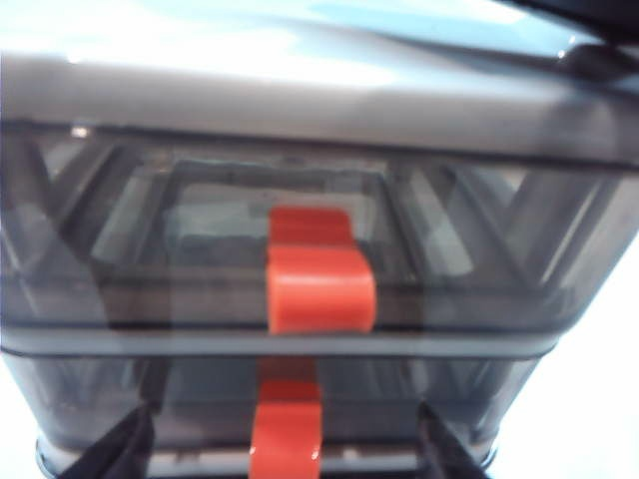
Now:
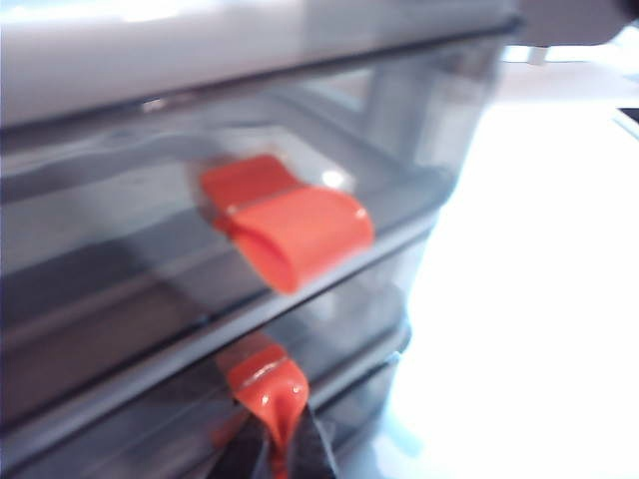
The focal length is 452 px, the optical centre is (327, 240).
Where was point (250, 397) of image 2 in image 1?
moved
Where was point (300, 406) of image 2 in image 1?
moved
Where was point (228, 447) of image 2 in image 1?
on the gripper
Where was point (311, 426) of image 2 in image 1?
on the gripper
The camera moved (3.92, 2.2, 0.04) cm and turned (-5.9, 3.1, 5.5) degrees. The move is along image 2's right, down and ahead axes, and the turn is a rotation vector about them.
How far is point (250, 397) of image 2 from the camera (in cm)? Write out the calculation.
Match in image 1: it moved, so can't triangulate
Depth ~ 10.2 cm
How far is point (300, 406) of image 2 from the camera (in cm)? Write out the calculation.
Match in image 1: it moved, so can't triangulate
Depth ~ 10.1 cm
